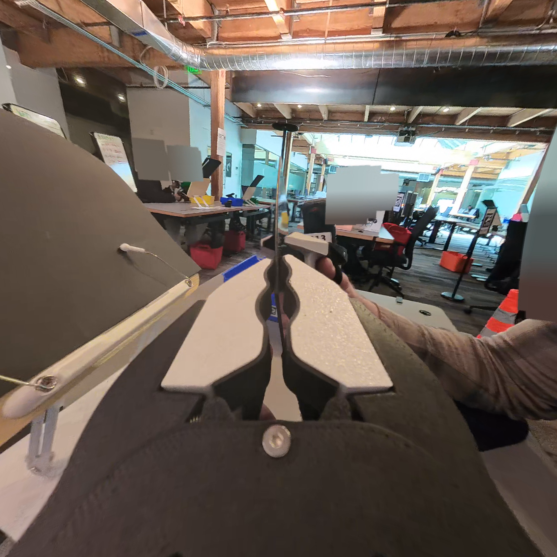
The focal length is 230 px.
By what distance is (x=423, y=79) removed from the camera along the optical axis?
332.8cm

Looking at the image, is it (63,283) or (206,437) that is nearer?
(206,437)

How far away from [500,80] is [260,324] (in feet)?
16.28

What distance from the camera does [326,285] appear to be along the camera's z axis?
0.333 feet

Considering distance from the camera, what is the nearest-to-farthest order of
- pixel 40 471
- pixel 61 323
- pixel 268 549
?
pixel 268 549 < pixel 61 323 < pixel 40 471

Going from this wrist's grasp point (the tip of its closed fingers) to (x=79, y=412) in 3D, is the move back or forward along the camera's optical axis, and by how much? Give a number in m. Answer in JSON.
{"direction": "forward", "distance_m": 0.175}

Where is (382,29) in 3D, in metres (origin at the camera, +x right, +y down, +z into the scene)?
(1.337, -3.210, 3.011)

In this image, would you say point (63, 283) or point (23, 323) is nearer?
point (23, 323)

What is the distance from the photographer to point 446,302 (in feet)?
9.12

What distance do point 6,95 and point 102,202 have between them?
15.831 ft

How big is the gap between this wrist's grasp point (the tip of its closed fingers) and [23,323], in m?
0.20

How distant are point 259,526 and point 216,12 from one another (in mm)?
5463

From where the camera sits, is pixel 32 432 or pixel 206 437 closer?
pixel 206 437

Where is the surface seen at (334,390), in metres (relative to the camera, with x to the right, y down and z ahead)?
(0.015, 0.030, 0.063)

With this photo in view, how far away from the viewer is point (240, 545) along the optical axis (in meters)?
0.04

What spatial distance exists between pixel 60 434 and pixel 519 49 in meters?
4.61

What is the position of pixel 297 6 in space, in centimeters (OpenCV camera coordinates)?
(26.1, -378.7, 325.7)

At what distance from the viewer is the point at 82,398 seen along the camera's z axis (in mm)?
339

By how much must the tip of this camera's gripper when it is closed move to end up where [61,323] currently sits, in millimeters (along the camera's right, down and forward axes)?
(-184, 48, 55)

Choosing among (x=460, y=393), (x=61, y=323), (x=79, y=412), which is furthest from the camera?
(x=460, y=393)

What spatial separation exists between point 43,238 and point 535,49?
178.77 inches

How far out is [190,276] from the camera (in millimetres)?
373

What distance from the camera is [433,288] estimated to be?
123.95 inches

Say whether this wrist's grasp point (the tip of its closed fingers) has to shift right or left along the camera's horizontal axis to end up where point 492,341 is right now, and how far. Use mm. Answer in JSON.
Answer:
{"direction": "right", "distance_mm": 329}

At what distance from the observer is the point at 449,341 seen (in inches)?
13.65

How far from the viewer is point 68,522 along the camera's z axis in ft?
0.13

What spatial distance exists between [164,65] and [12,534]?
6.01 m
